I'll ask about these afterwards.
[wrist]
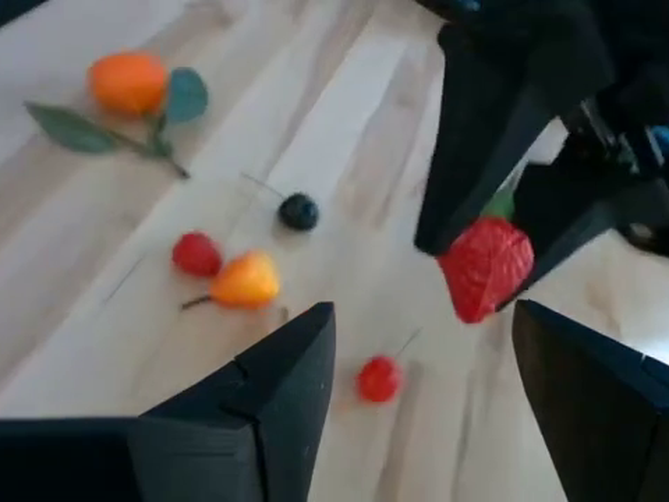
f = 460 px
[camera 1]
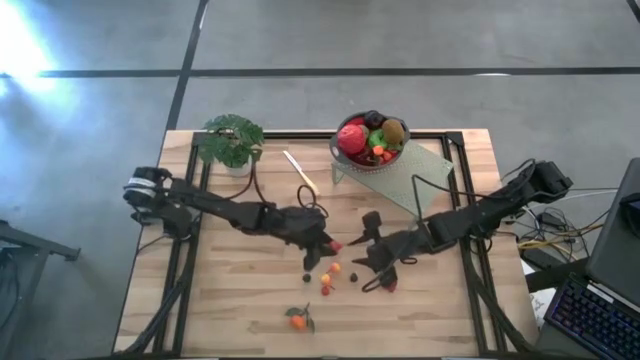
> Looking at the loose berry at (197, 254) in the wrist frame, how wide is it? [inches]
1 inch wide.
